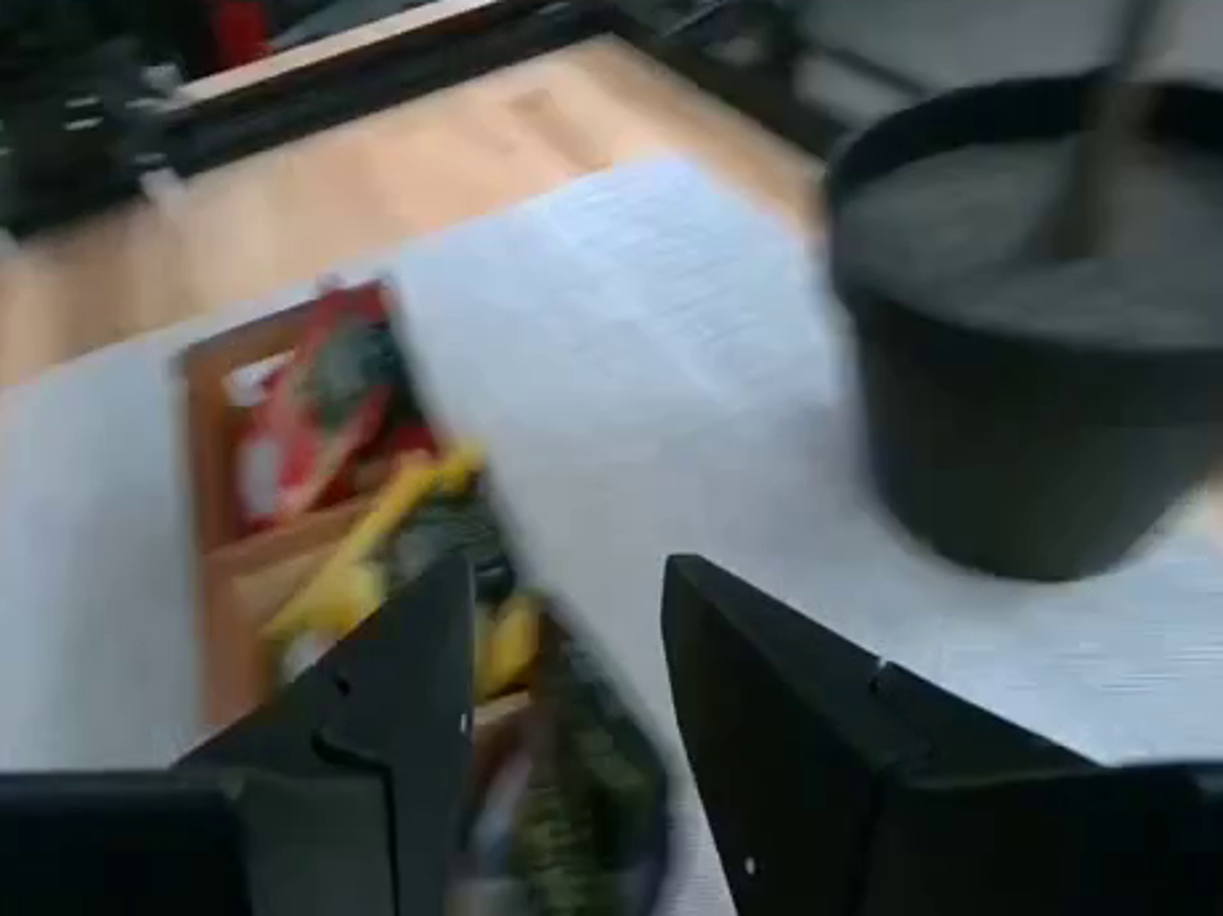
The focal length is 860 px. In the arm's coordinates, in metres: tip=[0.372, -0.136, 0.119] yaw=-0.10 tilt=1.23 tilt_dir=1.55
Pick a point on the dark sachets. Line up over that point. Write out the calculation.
Dark sachets: pixel (563, 773)
Spot straight below the gripper: (625, 765)
Gap right in the image ≈ -0.011 m
Gap up in the image ≈ 0.003 m
Image right, in the arm's axes = (cos(yaw), sin(yaw)) = (cos(-0.10), sin(-0.10)) = (0.995, -0.100)
Image up, in the arm's axes = (-sin(yaw), cos(yaw)) = (0.100, 0.995)
Move = gap right · image right + gap up · image up = -0.011 · (0.995, -0.100) + 0.003 · (0.100, 0.995) = (-0.011, 0.004) m
Goal = tip + move = (0.372, -0.136) + (-0.011, 0.004) = (0.361, -0.132) m
Length of the move = √((-0.011)² + 0.004²) = 0.012 m
Lined up to begin with (within 0.02 m)? 0.012 < 0.02, so yes
